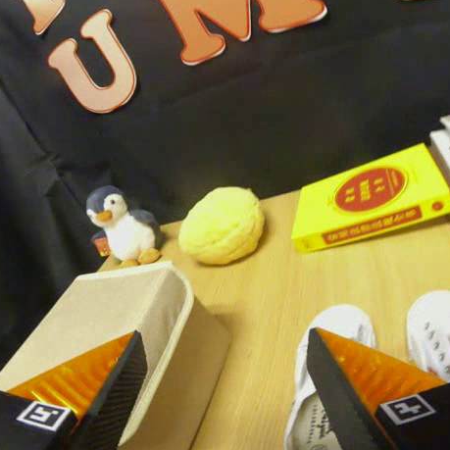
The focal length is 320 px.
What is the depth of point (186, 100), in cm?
76.9
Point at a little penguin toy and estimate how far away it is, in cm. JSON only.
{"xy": [131, 229], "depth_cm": 71.4}
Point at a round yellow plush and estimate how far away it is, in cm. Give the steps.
Location: (224, 225)
Edge pixels: (181, 225), (263, 225)
Span in pixels = 263 - 181 = 82 px
Actual span ≈ 14.5 cm
Distance from the camera = focal length × actual span / span in pixels = 320 × 14.5 / 82 = 56.6 cm
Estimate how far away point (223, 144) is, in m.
0.81
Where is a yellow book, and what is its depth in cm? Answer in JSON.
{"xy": [389, 193], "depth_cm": 46.6}
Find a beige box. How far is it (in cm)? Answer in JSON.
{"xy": [188, 345], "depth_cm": 32.2}
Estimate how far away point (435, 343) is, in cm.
22.3
